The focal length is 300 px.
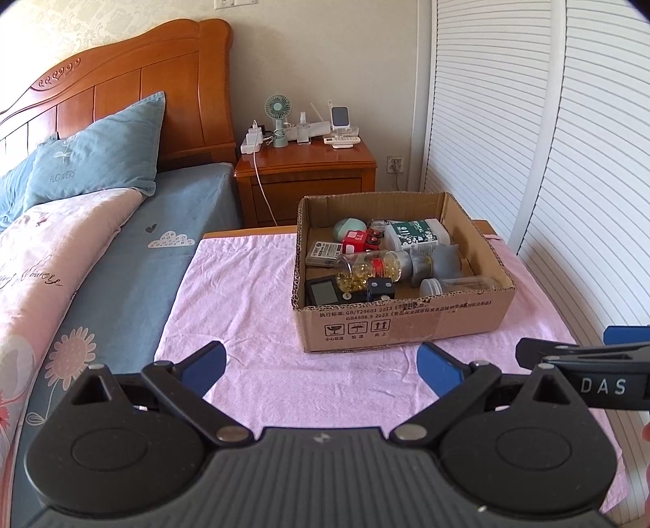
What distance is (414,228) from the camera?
1.382 ft

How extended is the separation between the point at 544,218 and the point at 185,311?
29.43 inches

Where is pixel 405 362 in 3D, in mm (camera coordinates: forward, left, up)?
(321, -94, -100)

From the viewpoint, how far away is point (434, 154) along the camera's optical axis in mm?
1198

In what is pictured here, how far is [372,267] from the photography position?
345 mm

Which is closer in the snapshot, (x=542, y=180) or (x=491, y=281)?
(x=491, y=281)

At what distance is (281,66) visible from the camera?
1.02 meters

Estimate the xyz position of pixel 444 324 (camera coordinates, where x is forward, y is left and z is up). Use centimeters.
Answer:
(31.4, -13.6, -5.7)

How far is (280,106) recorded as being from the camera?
996mm

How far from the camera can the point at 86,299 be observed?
52.0 centimetres

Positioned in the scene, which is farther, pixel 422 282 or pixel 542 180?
pixel 542 180

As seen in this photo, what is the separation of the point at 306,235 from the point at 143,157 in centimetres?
76.6

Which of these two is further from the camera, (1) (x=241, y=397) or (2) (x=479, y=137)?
(2) (x=479, y=137)

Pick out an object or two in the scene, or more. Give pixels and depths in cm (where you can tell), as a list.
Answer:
- clear jar [459, 286]
- black cube [380, 288]: 32.4 cm
- green label [417, 236]: 40.4 cm
- pink cloth [244, 293]: 41.8 cm
- red toy [360, 242]: 39.4 cm
- wooden nightstand [305, 175]: 95.5 cm

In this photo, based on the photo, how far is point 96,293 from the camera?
1.758 ft

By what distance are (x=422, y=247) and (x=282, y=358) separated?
22.9 cm

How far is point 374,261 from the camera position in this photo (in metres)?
0.35

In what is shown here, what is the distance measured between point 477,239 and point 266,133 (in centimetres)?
102.1
